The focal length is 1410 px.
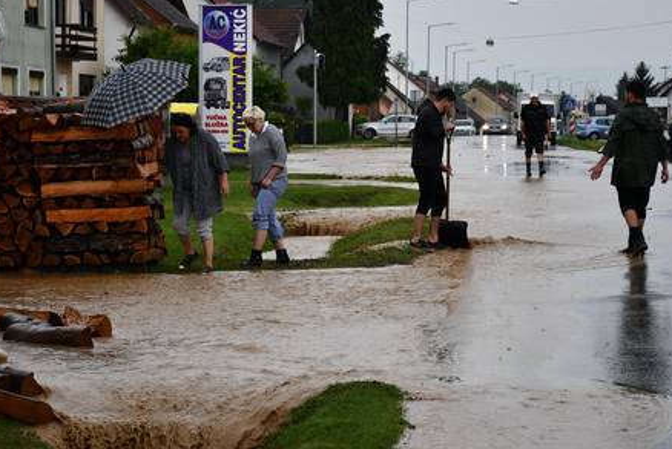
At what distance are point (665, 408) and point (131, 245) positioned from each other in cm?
889

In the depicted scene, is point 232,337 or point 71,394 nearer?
point 71,394

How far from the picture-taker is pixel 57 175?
15.8 m

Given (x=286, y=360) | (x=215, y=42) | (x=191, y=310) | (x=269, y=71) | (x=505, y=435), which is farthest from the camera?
(x=269, y=71)

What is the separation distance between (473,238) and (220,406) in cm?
1040

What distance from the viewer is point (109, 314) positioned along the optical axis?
12.6 m

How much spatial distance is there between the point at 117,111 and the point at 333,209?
10.2 meters

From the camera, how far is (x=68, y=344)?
10636 mm

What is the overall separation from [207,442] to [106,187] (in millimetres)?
7989

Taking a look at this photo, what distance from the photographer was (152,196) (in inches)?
642

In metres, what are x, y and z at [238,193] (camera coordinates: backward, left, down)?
(-28.40, 1.97, -0.62)

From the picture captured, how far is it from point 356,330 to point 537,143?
2374cm

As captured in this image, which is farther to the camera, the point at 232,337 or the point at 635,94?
the point at 635,94

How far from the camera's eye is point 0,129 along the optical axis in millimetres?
15748

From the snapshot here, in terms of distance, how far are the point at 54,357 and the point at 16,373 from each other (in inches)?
68.4

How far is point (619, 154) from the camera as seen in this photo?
16.7 m

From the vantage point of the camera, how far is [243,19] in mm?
32055

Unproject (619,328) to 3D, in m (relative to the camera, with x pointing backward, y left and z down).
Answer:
(-11.34, -2.26, 0.84)

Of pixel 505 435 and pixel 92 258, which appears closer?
pixel 505 435

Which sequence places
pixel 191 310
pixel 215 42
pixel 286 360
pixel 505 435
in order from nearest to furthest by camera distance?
pixel 505 435, pixel 286 360, pixel 191 310, pixel 215 42

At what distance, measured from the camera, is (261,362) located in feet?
33.0

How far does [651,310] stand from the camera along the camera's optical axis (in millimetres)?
12312

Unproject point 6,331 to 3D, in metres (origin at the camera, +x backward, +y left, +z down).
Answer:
(-10.89, 2.57, 0.84)
